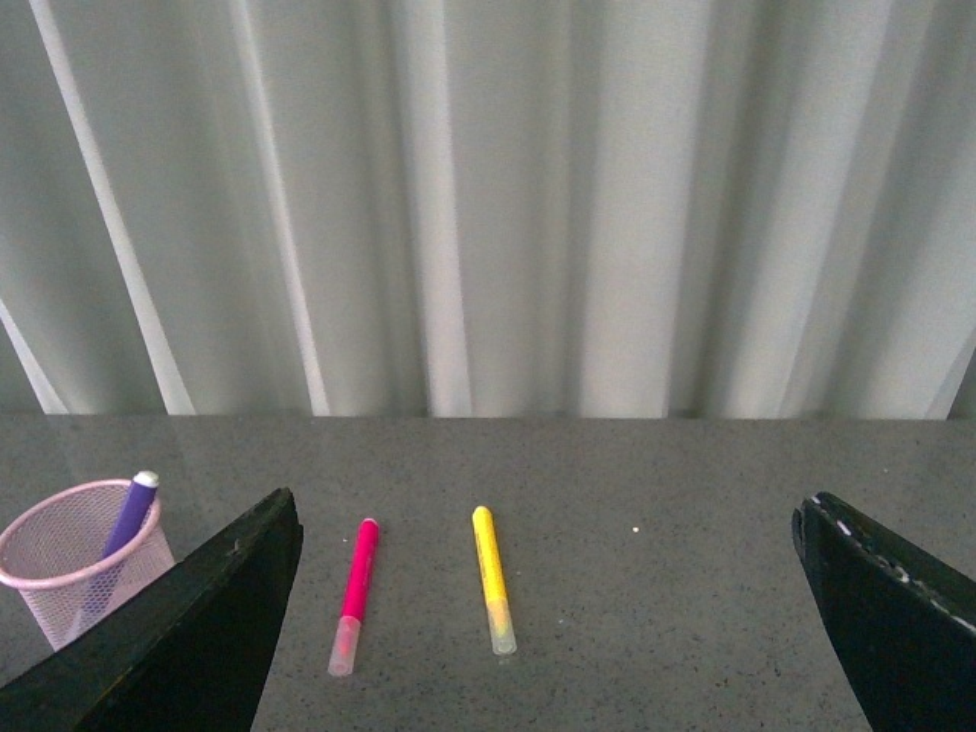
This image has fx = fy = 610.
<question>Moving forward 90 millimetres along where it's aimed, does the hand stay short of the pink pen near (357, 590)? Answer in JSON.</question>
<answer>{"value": true}</answer>
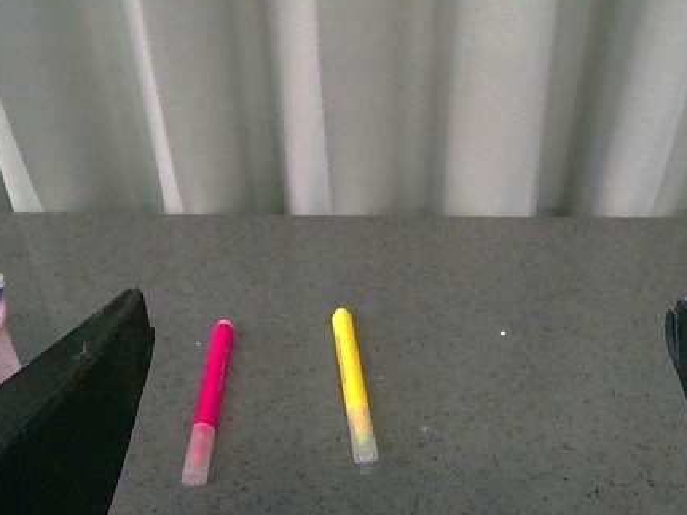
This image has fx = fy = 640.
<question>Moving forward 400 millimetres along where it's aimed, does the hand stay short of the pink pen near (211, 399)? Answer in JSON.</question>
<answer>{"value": false}</answer>
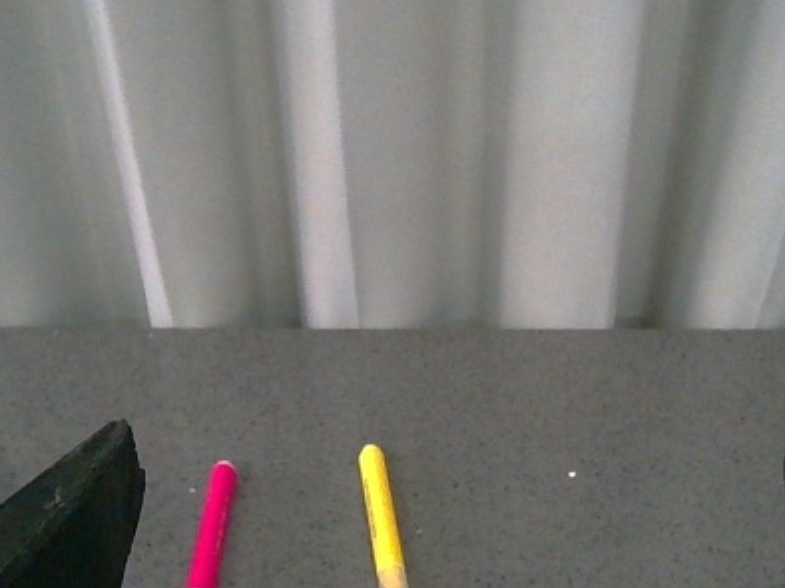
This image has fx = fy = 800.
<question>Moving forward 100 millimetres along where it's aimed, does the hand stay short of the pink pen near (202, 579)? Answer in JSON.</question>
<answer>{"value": true}</answer>
